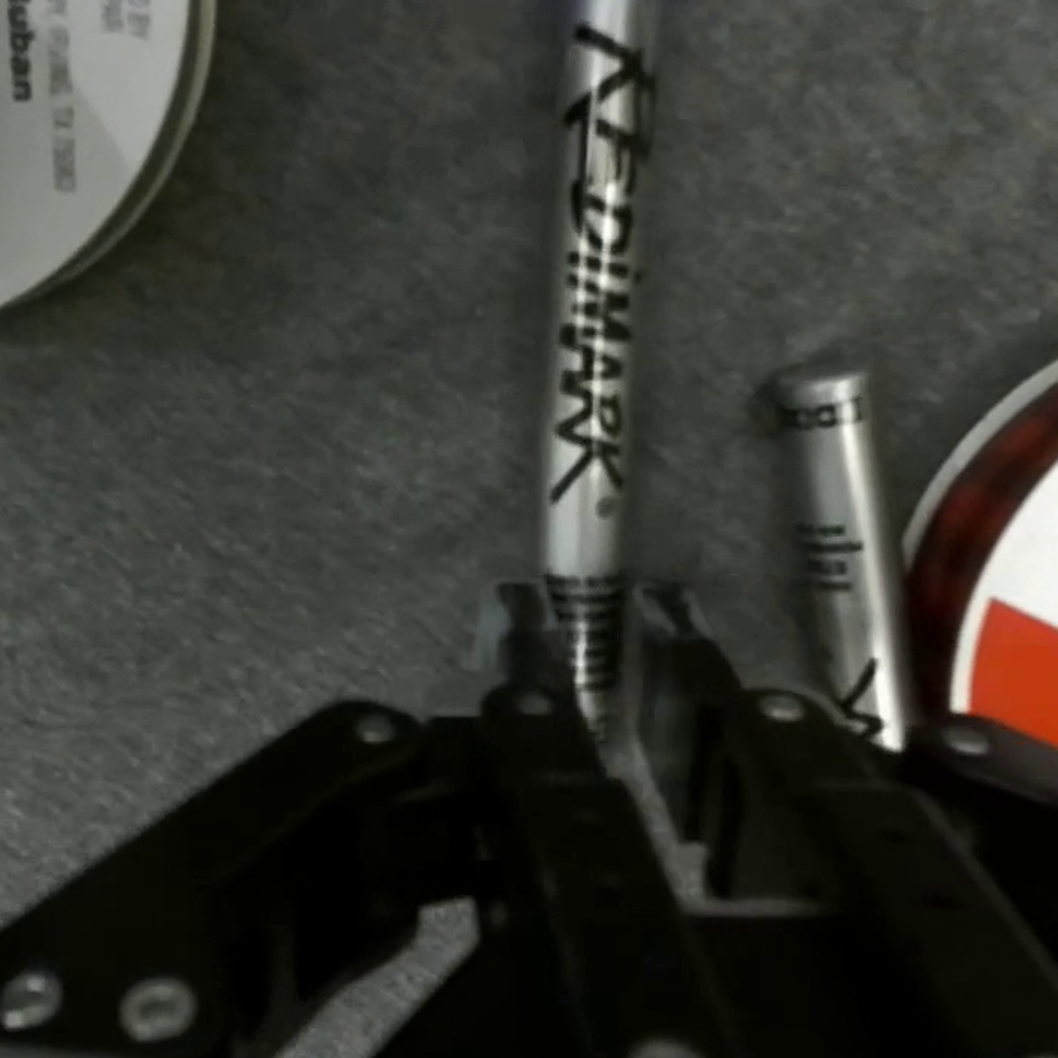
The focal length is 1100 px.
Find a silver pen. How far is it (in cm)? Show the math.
Pixel: (605, 106)
Opposite edges: (552, 363), (631, 367)
Apparent size = √((631 − 552)² + (367 − 363)²) = 79 px
Physical size ≈ 1.2 cm
Depth = focal length × physical size / apparent size = 1100 × 1.2 / 79 = 16.7 cm
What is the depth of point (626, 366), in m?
0.169
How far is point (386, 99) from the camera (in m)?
0.166
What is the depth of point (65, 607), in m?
0.189
